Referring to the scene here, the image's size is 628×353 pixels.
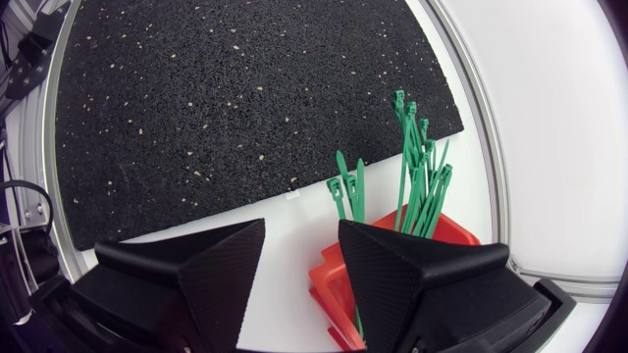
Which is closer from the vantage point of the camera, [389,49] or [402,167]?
[402,167]

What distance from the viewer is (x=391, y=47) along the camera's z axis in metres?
0.278

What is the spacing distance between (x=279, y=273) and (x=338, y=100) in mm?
200

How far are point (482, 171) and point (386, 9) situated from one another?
0.353 meters

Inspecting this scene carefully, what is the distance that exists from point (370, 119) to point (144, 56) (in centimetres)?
27.7

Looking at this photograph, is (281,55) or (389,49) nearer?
(281,55)

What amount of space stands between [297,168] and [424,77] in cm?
24.7

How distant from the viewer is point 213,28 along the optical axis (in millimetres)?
208

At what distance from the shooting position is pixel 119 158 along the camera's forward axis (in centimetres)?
16.9

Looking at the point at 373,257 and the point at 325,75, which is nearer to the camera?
the point at 373,257

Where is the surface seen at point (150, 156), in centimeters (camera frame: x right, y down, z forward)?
(-15.1, -0.9, 18.1)

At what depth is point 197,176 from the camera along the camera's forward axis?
193mm

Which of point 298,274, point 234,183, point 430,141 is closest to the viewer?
point 430,141

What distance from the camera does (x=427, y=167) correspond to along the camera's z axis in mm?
181

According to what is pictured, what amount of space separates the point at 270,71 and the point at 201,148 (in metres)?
0.108

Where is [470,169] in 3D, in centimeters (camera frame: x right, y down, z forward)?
(30.2, 0.7, 32.6)

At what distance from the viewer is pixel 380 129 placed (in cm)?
25.5

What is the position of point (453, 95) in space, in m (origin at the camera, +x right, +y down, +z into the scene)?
(0.275, -0.129, 0.331)

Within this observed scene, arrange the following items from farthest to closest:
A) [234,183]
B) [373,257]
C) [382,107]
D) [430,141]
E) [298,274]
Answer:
[382,107] > [298,274] > [234,183] > [430,141] > [373,257]

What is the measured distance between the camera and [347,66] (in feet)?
0.824

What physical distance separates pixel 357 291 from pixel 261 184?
14.3 centimetres

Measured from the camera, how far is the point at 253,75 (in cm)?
21.7

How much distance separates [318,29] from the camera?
0.805ft
